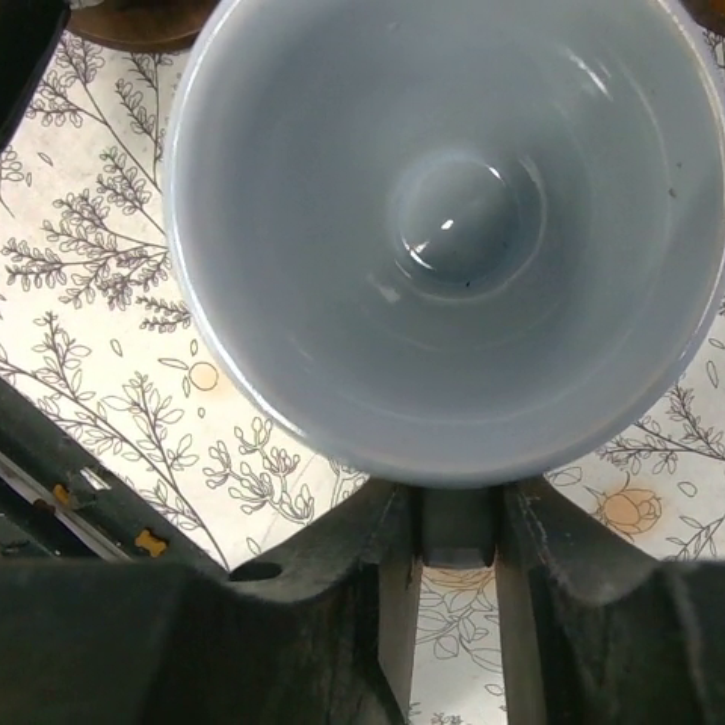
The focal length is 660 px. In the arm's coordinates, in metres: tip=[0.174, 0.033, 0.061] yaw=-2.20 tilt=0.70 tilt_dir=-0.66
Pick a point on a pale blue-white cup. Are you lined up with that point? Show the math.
Pale blue-white cup: at (452, 166)
Where the gripper would land, going straight down: (457, 450)
Gap right in the picture ~ -0.001 m
Gap up in the picture ~ 0.060 m
Picture right, in the arm's axes = (cos(yaw), sin(yaw)) = (cos(-2.20), sin(-2.20)) = (-0.589, -0.808)
Picture up, in the arm's axes = (-sin(yaw), cos(yaw)) = (0.808, -0.589)
Move = gap right * picture right + gap up * picture up = -0.001 * (-0.589, -0.808) + 0.060 * (0.808, -0.589) = (0.049, -0.035) m
Goal = tip + move = (0.174, 0.033) + (0.049, -0.035) = (0.223, -0.002) m
Length of the move = sqrt(0.049**2 + (-0.035)**2) = 0.060 m
Lined up (within 0.02 m)? 0.060 >= 0.02, so no
